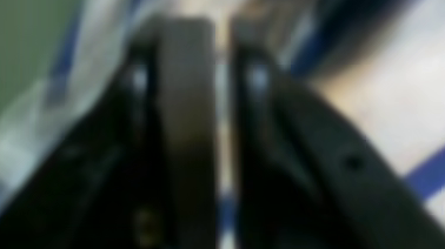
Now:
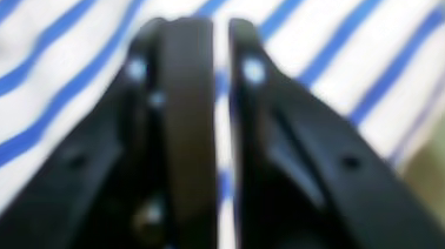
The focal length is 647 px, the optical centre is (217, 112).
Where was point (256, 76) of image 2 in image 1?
on the gripper
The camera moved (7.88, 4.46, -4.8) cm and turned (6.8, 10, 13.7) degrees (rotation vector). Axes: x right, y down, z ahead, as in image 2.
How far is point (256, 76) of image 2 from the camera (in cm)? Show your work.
Match in image 1: it moves with the camera, so can't triangulate
Depth ≈ 10.1 cm
